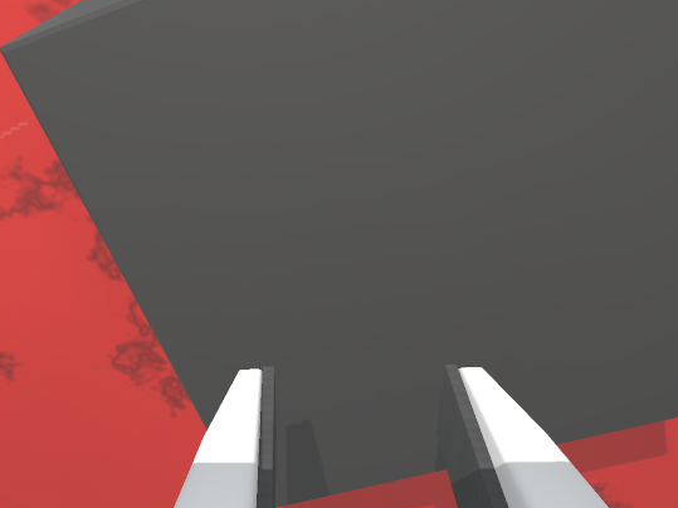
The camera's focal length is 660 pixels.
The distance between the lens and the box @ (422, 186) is 4.2 inches.
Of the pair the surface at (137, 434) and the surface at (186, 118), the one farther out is the surface at (137, 434).
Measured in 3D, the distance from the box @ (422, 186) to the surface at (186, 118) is 1.5 inches.
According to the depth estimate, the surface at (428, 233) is 4.4 inches from the camera.
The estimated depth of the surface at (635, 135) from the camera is 4.1 inches.
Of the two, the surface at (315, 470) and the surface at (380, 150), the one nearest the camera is the surface at (380, 150).
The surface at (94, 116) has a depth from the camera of 3.8 inches.
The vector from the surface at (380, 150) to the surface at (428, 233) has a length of 0.7 inches.
